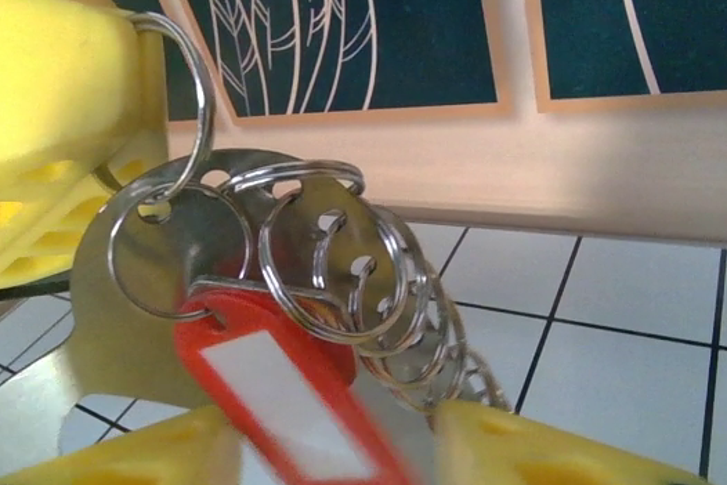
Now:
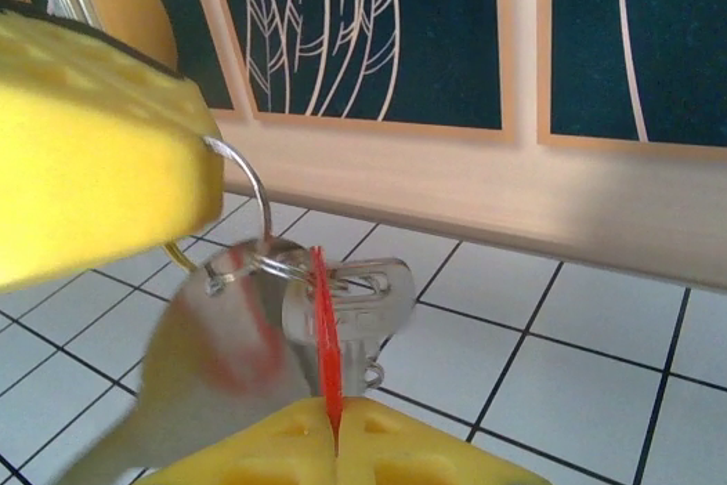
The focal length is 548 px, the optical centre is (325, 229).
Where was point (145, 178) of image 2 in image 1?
moved
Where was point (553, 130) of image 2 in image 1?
[553, 95]
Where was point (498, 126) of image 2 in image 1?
[493, 99]
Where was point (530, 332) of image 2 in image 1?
[555, 318]
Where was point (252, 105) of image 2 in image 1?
[230, 111]
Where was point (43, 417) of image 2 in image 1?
hidden
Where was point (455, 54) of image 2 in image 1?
[437, 26]
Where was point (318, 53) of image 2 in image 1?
[291, 45]
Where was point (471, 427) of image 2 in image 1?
hidden
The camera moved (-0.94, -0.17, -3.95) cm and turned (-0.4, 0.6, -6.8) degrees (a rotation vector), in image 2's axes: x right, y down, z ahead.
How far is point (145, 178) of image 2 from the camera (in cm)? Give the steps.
Match in image 1: it moved, so can't triangulate
Depth by eye ≈ 8.2 cm
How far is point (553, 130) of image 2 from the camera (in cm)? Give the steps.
Match in image 1: (553, 95)
Lens distortion: small
Corrected for the turn = (553, 95) rotated by (0.4, -0.6, 6.8) degrees = (561, 119)
Shift in y = 119 − 130 = -11 px
Pixels from centre = 119 − 229 = -110 px
Depth = (focal length × move down − pixels from centre × move ahead) / shift = (548 × (-0.17) − (-110) × (-3.95)) / (-11) = (-93.16 − 434.5) / (-11) = -527.66 / (-11) = 48.0 cm
